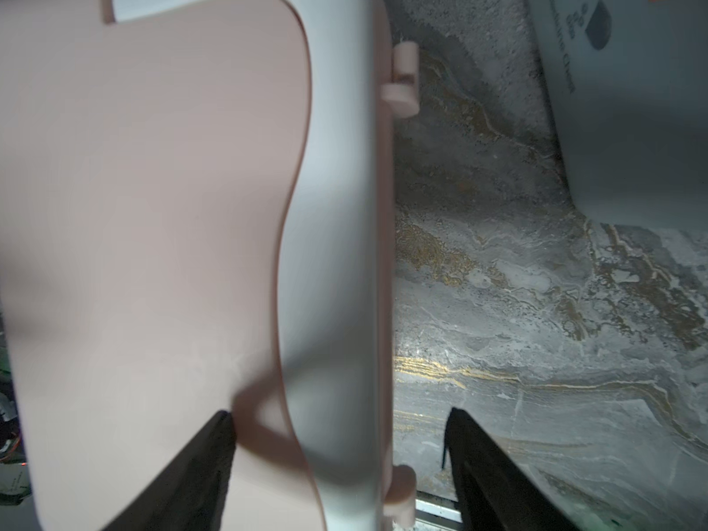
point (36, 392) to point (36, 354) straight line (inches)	0.6
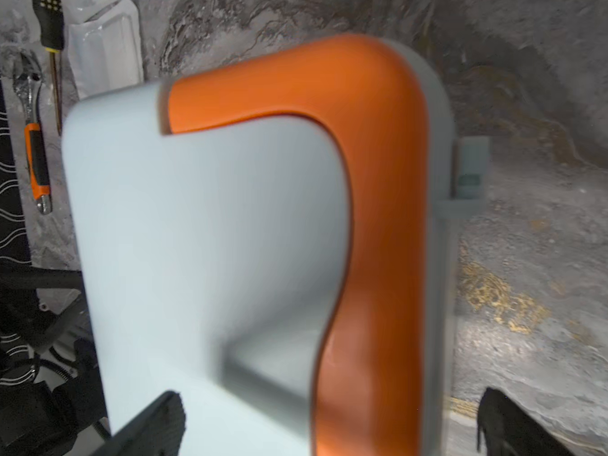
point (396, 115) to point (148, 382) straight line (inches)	5.5
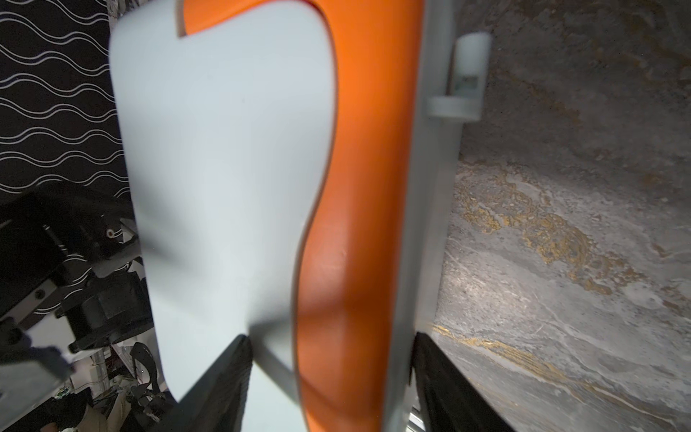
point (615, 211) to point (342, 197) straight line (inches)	7.2
